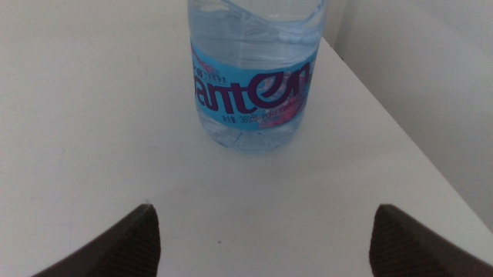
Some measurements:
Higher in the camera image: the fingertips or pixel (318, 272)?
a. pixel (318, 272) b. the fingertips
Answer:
b
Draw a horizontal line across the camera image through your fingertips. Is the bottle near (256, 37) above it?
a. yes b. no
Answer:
a
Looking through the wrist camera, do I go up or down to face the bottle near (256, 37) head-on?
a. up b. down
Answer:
a
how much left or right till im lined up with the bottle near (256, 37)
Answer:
left: 0.3 cm
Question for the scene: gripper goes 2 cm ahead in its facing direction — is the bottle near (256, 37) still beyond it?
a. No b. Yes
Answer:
b
